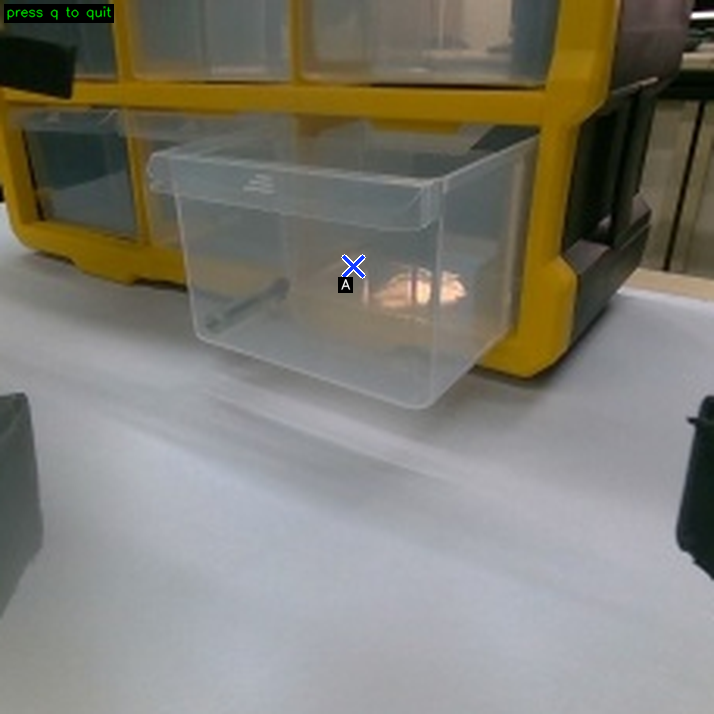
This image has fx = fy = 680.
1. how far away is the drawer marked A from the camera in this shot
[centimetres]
23.0cm
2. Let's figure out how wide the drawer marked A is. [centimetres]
12.9cm
